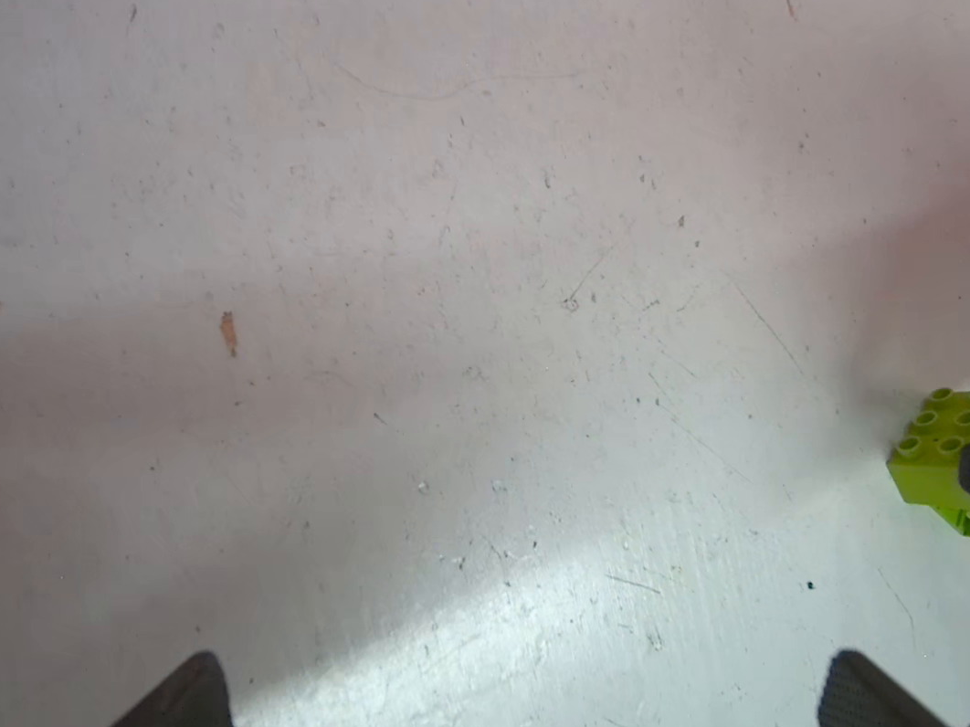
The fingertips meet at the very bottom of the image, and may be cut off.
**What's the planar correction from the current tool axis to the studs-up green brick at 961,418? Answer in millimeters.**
178 right and 48 down

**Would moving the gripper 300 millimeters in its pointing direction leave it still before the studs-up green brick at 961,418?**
No.

